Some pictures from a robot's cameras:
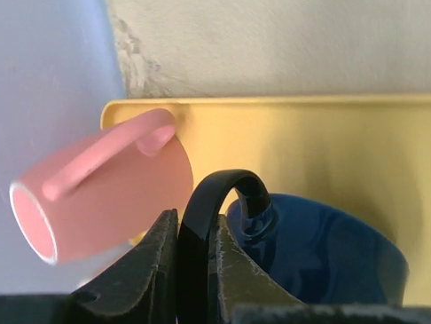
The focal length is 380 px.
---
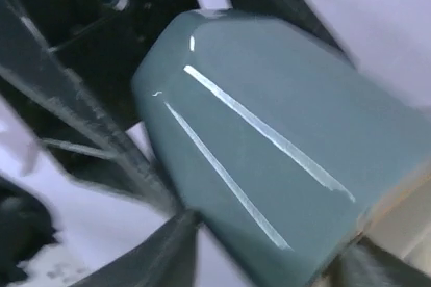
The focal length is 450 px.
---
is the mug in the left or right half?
right

